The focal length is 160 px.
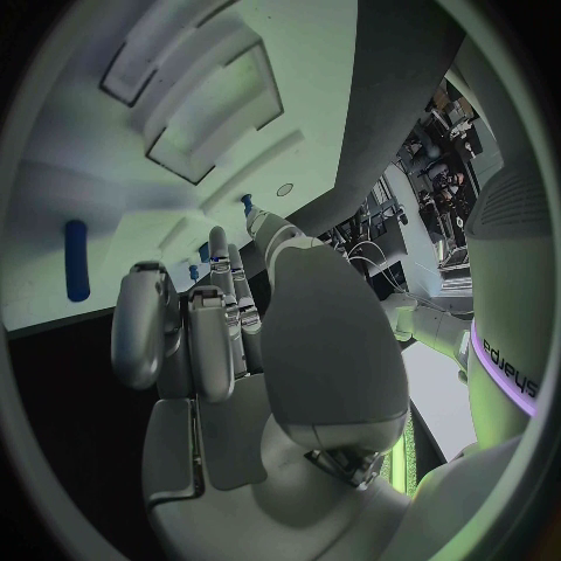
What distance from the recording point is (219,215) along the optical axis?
158 millimetres

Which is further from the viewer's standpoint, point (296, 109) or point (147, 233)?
point (147, 233)

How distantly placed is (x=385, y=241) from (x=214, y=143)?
1629 mm

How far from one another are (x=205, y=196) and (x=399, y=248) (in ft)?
5.501

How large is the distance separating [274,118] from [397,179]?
3.384 meters

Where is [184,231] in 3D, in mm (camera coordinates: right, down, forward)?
(-98, -41, 148)

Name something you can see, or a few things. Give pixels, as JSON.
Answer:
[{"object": "blue rod", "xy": [75, 258]}]

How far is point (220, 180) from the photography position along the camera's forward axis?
121 millimetres

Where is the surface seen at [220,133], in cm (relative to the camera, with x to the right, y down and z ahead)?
(-3.1, -6.5, 6.9)

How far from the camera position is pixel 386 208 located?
1.179m

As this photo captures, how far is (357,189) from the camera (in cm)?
33.2

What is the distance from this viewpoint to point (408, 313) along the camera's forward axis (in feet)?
1.210

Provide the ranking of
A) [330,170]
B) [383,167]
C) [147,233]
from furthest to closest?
[383,167] > [330,170] > [147,233]

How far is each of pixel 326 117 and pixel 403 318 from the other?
0.481 metres

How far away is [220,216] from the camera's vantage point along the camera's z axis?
162 millimetres

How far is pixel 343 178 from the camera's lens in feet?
0.793

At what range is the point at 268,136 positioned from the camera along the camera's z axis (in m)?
0.102

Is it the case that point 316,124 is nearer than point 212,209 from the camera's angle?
Yes
